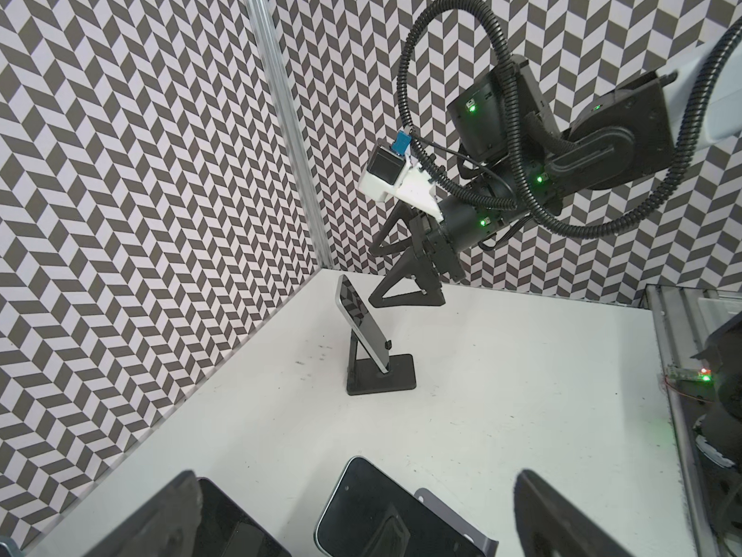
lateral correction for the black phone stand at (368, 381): Right 35 mm.
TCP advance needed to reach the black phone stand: 355 mm.
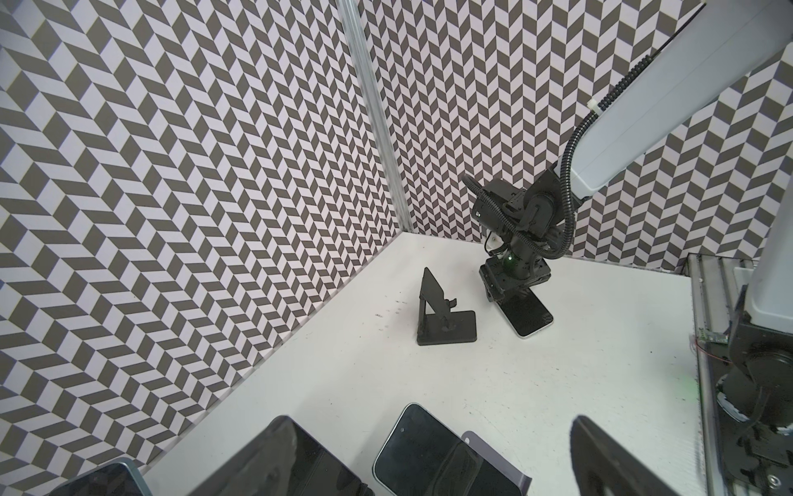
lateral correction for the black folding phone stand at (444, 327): Right 38 mm.
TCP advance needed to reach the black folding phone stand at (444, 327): 342 mm.
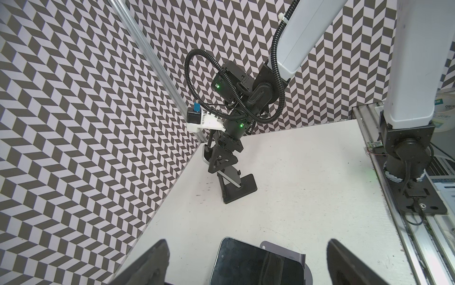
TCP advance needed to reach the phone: 91 mm.
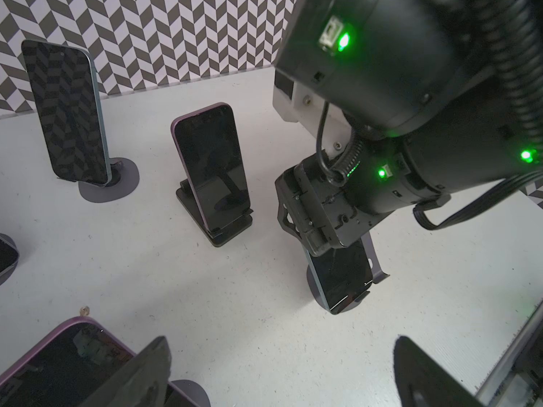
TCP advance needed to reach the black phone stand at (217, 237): 235 mm.
